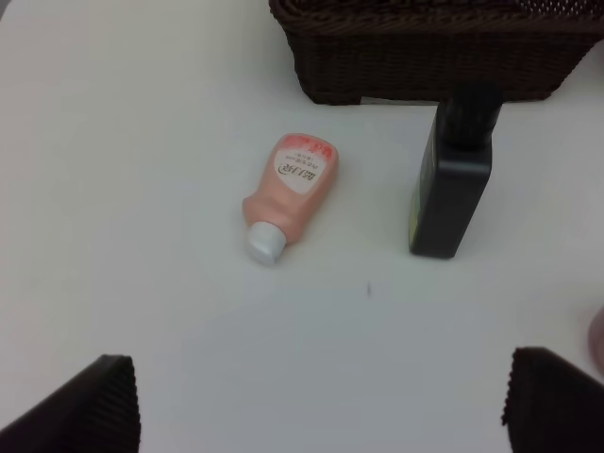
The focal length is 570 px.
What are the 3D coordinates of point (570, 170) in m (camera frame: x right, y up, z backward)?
(0.224, 0.051, -0.491)

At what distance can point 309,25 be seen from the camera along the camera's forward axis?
1.440ft

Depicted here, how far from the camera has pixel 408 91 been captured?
1.688 ft

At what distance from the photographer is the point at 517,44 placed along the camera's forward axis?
470 millimetres

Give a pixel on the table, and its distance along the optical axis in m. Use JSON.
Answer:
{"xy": [142, 142], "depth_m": 0.492}

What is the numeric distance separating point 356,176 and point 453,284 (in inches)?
4.83

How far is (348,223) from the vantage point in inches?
17.77

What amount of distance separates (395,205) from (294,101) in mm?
145

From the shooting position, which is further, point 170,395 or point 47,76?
point 47,76

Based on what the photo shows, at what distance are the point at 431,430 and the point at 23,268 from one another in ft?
1.00

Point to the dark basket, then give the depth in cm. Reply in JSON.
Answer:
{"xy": [425, 56], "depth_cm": 47.6}

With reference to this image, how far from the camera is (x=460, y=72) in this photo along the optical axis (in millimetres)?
496

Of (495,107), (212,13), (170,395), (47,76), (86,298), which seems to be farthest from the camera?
(212,13)

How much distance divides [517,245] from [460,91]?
0.16m

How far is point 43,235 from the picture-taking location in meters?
0.43

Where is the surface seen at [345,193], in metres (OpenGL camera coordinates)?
(0.032, 0.030, -0.468)

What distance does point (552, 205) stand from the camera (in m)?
0.47

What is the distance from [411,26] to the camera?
44.2cm

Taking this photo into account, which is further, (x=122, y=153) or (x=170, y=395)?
(x=122, y=153)
